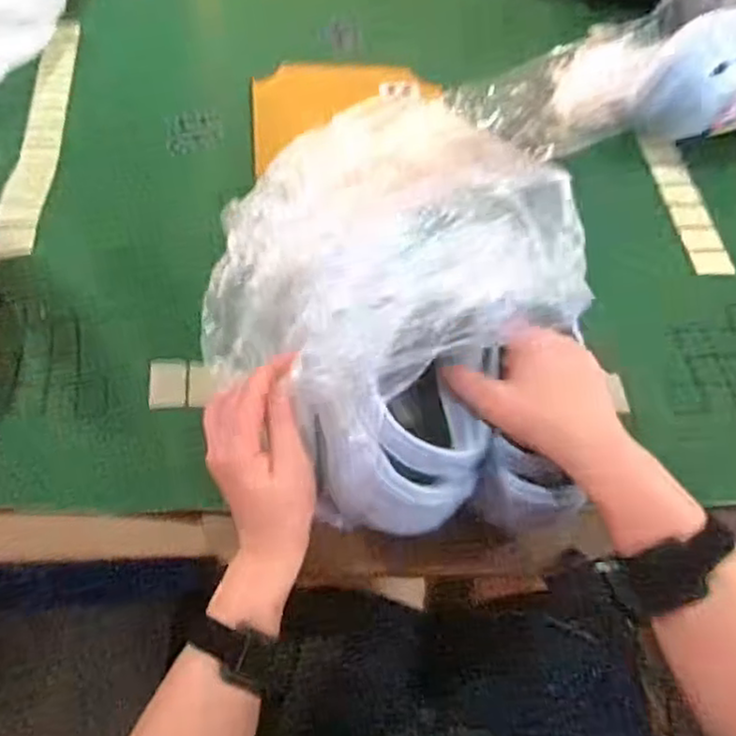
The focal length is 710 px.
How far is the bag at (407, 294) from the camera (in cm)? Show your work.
Edges: (402, 94), (402, 538)
Actual span ≈ 31.7 cm
Apparent span = 538 - 94 = 444 px
Distance from the camera = focal length × actual span / apparent span = 710 × 31.7 / 444 = 50.7 cm
